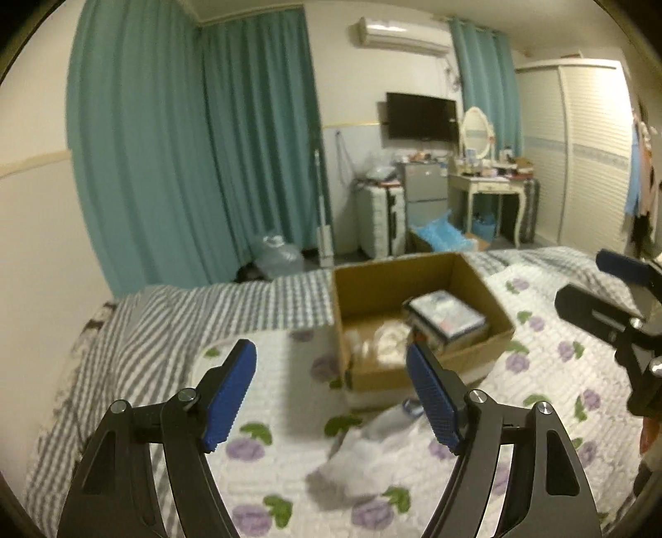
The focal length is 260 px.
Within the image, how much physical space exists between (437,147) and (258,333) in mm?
2349

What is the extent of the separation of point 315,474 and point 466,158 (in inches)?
100.60

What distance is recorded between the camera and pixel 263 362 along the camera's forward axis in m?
0.366

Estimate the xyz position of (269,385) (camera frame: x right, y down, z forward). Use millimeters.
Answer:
(-84, 155, 337)

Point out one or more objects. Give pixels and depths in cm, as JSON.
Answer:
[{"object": "cardboard box", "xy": [414, 290], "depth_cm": 42.2}, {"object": "bed", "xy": [290, 414], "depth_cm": 30.3}]

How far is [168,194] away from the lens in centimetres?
108.2

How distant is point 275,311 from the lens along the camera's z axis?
477 mm

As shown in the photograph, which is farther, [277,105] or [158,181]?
[277,105]

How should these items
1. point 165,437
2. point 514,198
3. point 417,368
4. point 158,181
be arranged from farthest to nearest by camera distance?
point 514,198 > point 158,181 > point 417,368 > point 165,437

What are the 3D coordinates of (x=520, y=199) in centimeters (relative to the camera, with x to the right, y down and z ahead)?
(185.6, -76.2, 186.9)

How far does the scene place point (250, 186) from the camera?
2022mm

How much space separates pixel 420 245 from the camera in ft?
5.729

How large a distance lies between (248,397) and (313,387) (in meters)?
0.094

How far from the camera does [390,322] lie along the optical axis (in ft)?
1.397

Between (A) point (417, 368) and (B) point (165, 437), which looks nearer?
(B) point (165, 437)

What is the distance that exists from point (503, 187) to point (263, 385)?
8.011 feet

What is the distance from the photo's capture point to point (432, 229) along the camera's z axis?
1.663 metres

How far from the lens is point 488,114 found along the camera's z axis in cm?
179.9
